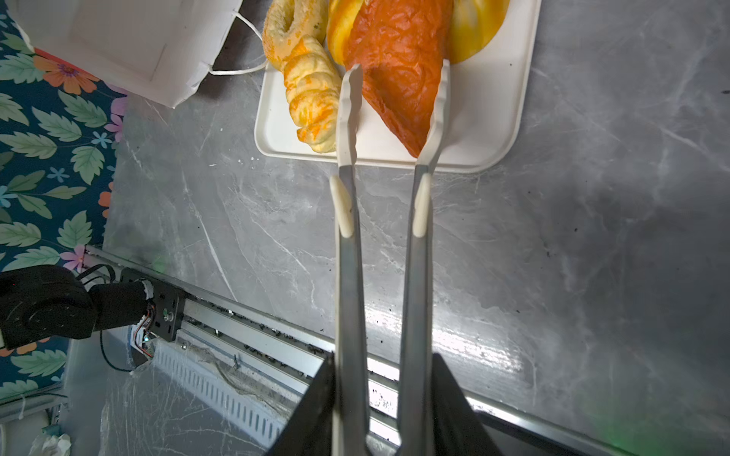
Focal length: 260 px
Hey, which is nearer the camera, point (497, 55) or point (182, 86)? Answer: point (497, 55)
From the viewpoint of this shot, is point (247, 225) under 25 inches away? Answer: yes
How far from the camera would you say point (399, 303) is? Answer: 9.3 inches
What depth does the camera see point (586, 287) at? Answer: 7.0 inches
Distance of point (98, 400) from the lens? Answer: 18.4 inches
